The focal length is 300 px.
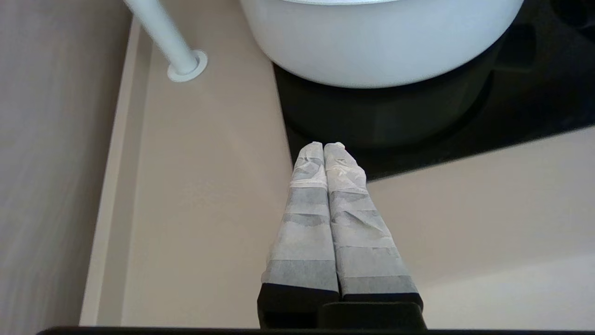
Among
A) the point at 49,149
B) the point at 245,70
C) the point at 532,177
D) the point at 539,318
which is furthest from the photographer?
the point at 245,70

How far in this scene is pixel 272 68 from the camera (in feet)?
1.227

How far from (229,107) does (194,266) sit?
183mm

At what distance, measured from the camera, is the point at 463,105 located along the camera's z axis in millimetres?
294

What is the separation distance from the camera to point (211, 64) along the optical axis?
0.401 meters

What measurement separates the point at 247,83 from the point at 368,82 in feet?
0.492

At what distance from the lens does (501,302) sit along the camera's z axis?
0.220 m

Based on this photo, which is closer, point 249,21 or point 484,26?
point 484,26

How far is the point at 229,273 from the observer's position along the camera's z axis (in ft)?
0.878

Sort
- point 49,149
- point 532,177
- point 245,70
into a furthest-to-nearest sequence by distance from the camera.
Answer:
point 245,70
point 49,149
point 532,177

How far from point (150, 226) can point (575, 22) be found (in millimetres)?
484

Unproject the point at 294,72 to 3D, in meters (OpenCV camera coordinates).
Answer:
(-0.004, -0.110, 0.340)

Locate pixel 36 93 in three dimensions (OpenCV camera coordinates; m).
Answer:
(-0.263, -0.079, 0.304)

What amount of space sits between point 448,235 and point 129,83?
38.7cm

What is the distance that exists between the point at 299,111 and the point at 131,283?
235 millimetres

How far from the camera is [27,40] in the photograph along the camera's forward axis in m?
0.310

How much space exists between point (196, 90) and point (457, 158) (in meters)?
0.306

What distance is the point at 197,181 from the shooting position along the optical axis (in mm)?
319

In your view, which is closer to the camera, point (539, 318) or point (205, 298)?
point (539, 318)

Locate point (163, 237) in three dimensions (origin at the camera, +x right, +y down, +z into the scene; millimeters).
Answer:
(-131, 65, 296)

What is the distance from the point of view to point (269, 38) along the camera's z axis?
0.318m

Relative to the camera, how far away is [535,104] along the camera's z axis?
0.920 feet

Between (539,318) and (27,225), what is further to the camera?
(27,225)
